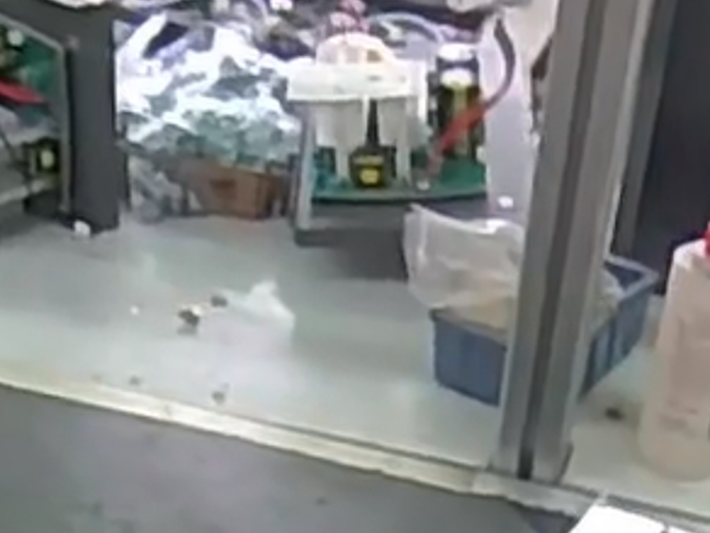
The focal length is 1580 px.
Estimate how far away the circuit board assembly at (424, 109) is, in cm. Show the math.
Opposite edges: (285, 99), (532, 99)
Physical span ≈ 17.1 cm
Span in the image = 532 - 285 = 247 px
Depth = focal length · physical span / span in the image = 1580 · 17.1 / 247 = 109.4 cm
